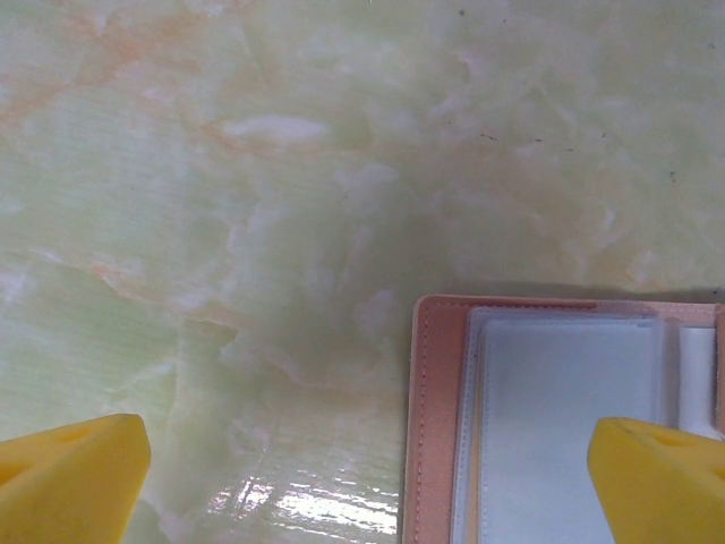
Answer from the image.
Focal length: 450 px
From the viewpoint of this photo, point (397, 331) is 13.8 cm away.
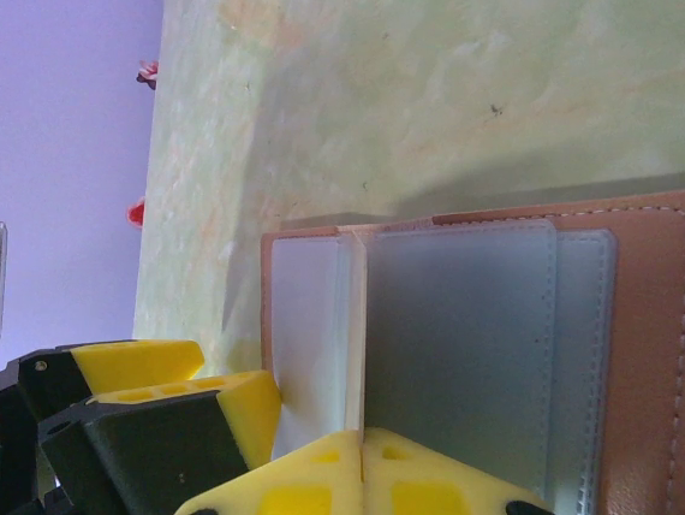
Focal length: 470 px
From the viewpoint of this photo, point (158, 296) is 41.1 cm away.
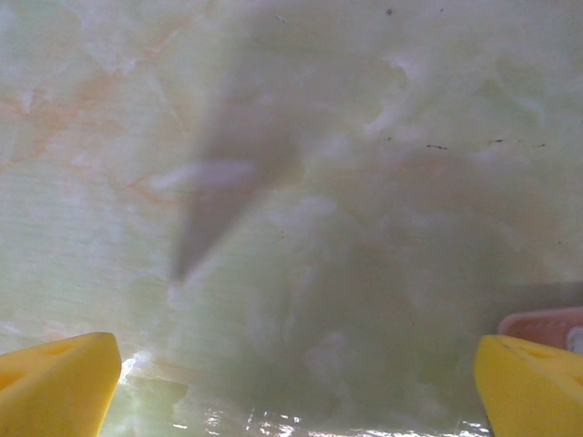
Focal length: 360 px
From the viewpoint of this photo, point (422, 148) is 10.0 cm away.
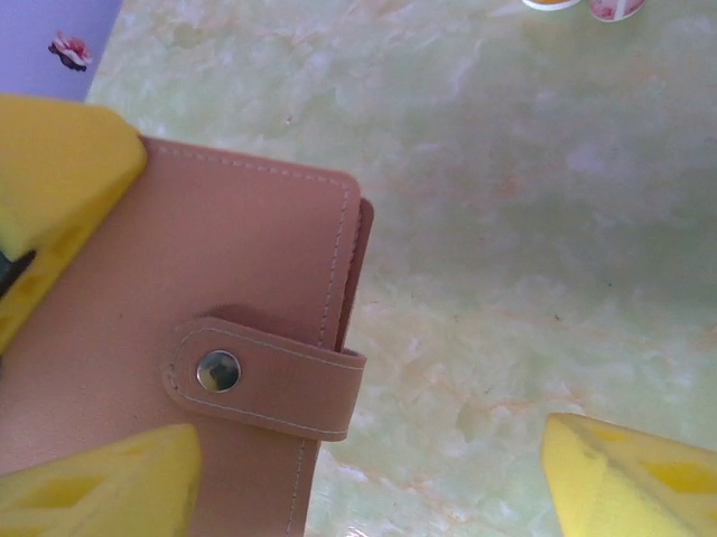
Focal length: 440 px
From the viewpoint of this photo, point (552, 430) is 8.9 cm away.
